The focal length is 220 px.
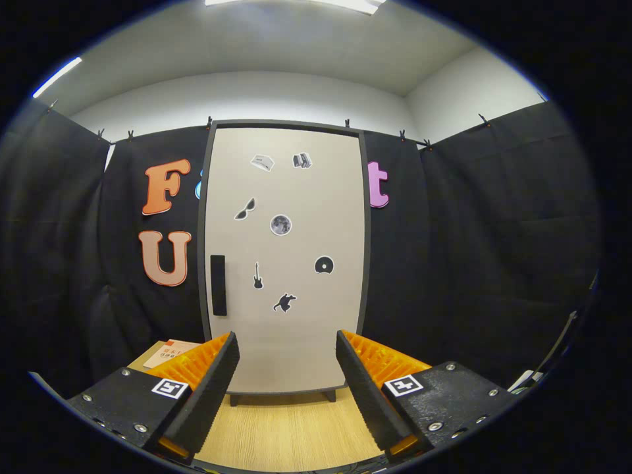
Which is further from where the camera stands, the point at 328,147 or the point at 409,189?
the point at 409,189

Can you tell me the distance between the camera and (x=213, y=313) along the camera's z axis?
38.2 cm

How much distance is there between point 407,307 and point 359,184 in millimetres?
1015

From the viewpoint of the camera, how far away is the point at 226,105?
1.038 meters

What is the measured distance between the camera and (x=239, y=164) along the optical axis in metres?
0.432

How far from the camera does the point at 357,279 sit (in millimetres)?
475

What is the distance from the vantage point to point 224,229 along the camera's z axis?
0.421 meters

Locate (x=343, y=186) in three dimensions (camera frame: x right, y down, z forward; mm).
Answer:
(66, -131, 477)

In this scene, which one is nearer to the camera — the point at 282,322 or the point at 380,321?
the point at 282,322

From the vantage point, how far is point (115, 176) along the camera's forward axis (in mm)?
820

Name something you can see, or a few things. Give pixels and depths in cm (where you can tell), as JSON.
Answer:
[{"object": "dark handle", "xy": [218, 285], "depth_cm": 38.7}, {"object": "pale wood floor", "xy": [280, 427]}, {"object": "shoe cabinet", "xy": [285, 257], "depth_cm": 44.6}, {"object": "box", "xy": [168, 354]}]

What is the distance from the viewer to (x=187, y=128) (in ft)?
3.150

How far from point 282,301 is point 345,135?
0.473 meters

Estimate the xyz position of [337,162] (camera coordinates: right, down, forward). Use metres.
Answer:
(0.054, -0.198, 0.476)

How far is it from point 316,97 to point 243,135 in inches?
42.30

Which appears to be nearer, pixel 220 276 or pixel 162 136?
pixel 220 276

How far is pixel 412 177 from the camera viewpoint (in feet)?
3.837

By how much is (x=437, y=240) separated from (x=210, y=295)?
42.80 inches
